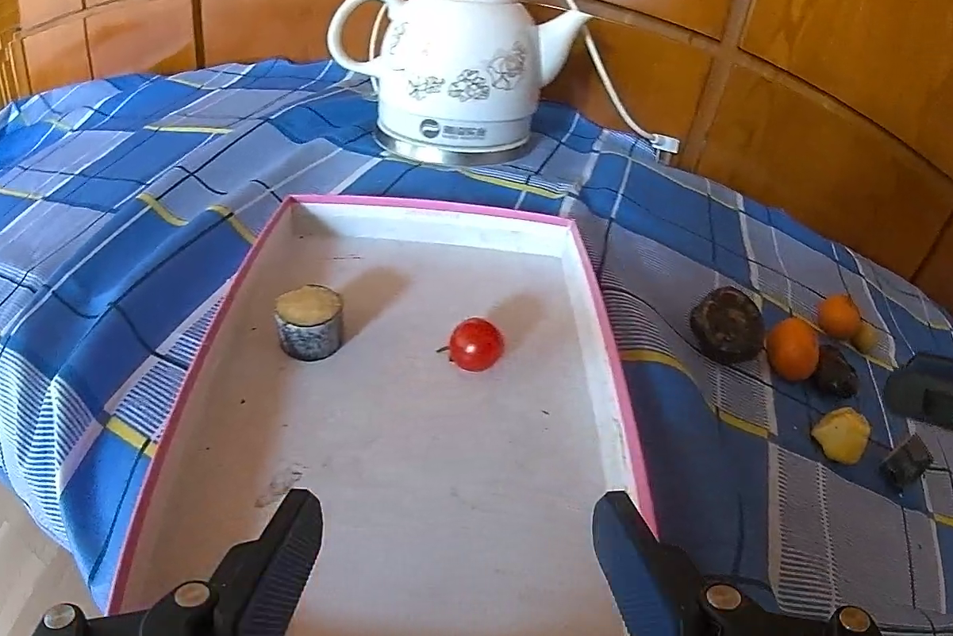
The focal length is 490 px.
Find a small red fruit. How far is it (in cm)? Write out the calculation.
Position in the image: (474, 348)
Endpoints: (459, 366), (491, 323)
Size in the image = sqrt((491 - 459)^2 + (366 - 323)^2) = 54 px
True size: about 2.6 cm
Distance = focal length * true size / size in the image = 490 * 2.6 / 54 = 23.6 cm
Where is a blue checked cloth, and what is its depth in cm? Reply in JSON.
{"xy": [60, 270], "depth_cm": 24.9}
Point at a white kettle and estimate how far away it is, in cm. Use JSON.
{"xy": [461, 66], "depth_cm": 34.1}
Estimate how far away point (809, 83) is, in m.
0.37
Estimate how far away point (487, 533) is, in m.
0.19
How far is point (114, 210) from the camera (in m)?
0.33
